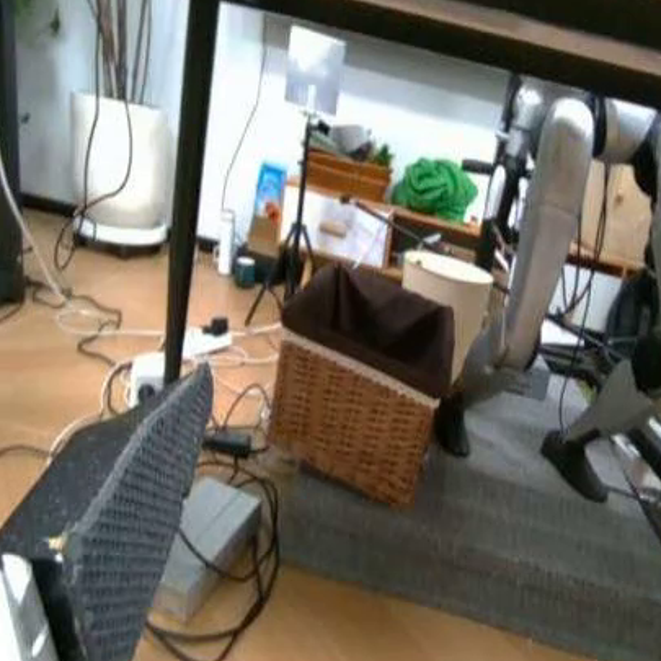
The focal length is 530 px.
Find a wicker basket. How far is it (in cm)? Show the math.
Pixel: (353, 421)
Opposite edges: (276, 387), (423, 457)
Apparent size = √((423 − 276)² + (457 − 387)²) = 163 px
Physical size ≈ 29.3 cm
Depth = focal length × physical size / apparent size = 530 × 29.3 / 163 = 95.3 cm
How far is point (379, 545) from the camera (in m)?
0.98
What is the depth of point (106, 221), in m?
2.28
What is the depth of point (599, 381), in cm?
188.1
